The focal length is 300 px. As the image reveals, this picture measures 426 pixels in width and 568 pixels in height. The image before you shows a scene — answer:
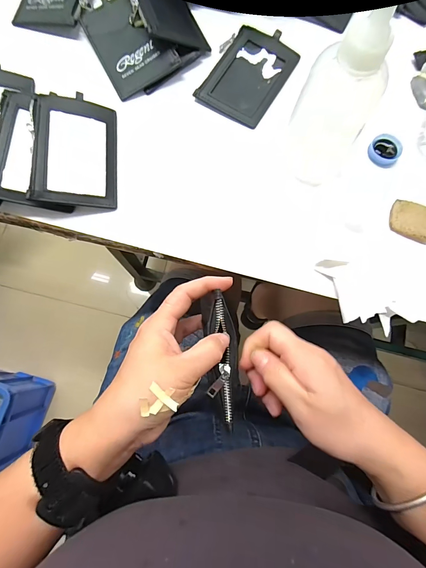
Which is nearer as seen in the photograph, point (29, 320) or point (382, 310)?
point (382, 310)

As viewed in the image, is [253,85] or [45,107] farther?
[253,85]

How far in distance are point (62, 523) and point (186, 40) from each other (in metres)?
0.430

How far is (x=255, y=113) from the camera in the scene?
30.4cm

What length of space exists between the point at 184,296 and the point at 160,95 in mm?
230

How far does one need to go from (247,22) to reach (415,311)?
0.354 m

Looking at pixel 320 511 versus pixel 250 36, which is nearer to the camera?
pixel 320 511

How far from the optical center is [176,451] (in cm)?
29.4

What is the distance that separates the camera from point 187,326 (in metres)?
0.287

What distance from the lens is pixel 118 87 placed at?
30.8cm

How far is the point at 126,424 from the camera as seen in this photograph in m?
0.184

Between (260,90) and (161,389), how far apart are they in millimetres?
309

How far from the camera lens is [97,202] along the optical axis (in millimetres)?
275

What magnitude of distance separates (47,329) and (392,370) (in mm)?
1266

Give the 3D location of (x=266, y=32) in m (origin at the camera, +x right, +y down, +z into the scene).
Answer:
(0.059, -0.278, 0.327)

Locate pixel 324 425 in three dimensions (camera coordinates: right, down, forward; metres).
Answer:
(0.073, 0.092, 0.192)

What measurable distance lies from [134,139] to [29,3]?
20.3 centimetres

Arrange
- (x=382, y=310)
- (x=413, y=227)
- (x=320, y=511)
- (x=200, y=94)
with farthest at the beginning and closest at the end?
(x=200, y=94) → (x=413, y=227) → (x=382, y=310) → (x=320, y=511)

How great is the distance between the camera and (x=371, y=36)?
0.182m

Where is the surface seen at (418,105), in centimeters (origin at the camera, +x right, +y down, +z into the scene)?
(21.8, -19.0, 31.4)

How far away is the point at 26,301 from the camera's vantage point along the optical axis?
3.429 ft

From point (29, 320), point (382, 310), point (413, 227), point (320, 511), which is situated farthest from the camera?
point (29, 320)

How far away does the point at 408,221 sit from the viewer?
0.276 metres
